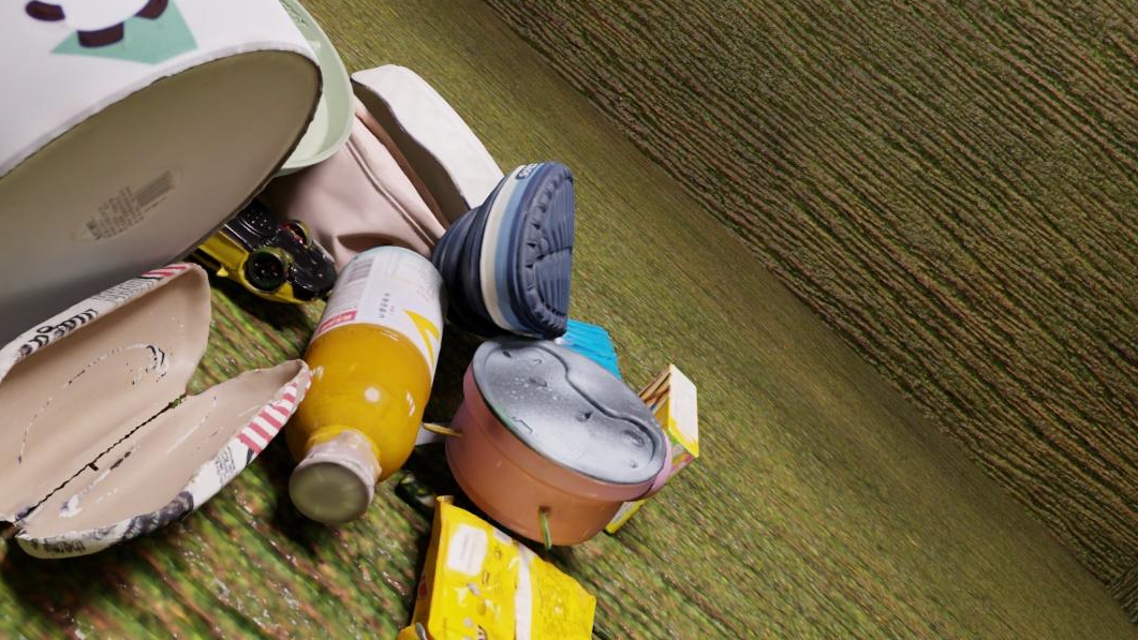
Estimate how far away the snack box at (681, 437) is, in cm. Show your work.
Endpoints: (668, 364), (627, 521)
Real span ≈ 12.1 cm
Apparent span = sqrt((668 - 627)^2 + (521 - 364)^2) = 162 px
Focal length ≈ 980 px
Distance = focal length * real span / apparent span = 980 * 12.1 / 162 = 73.2 cm
